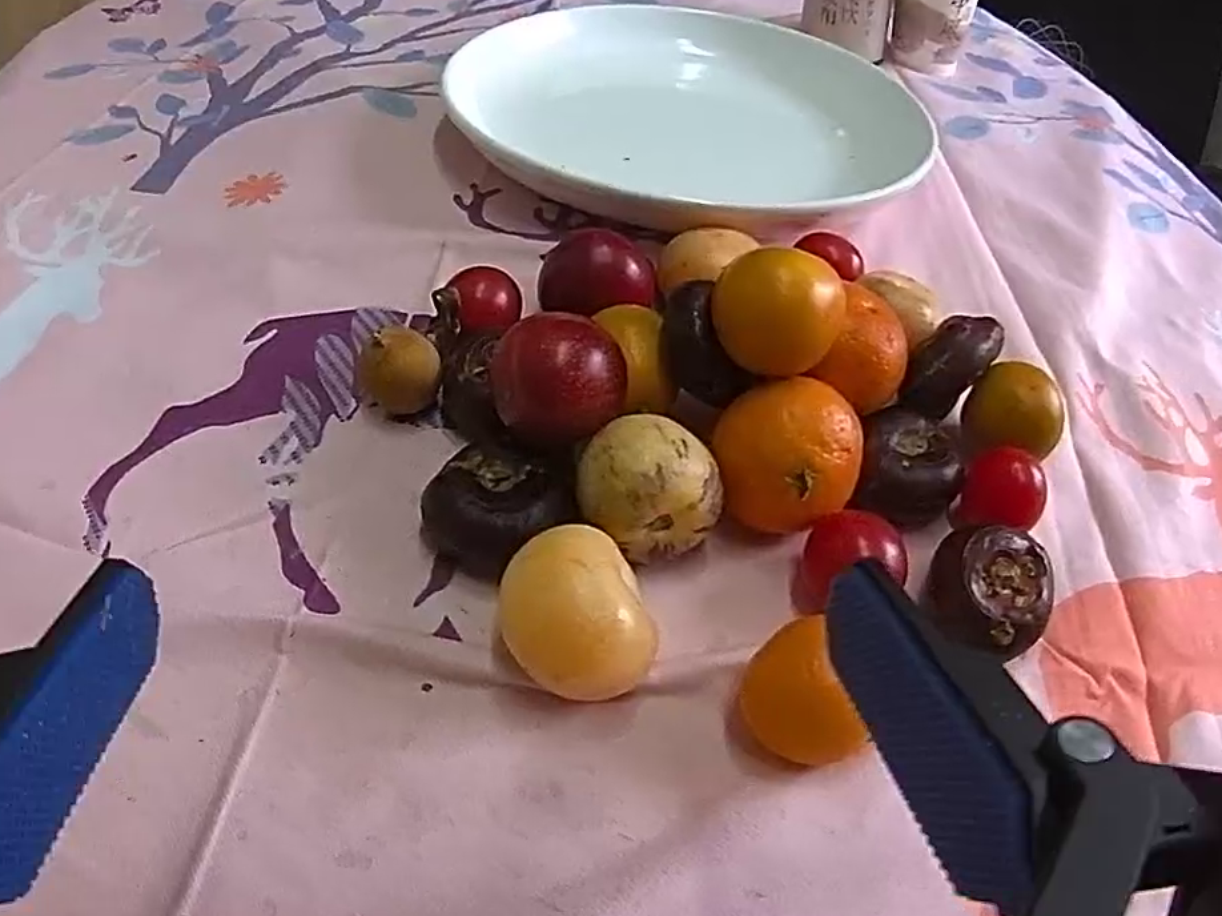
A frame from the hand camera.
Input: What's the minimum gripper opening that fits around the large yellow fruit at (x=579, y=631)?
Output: 33 mm
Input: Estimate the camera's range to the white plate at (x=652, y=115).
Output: 433 mm
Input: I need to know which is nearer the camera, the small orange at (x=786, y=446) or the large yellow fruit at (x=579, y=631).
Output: the large yellow fruit
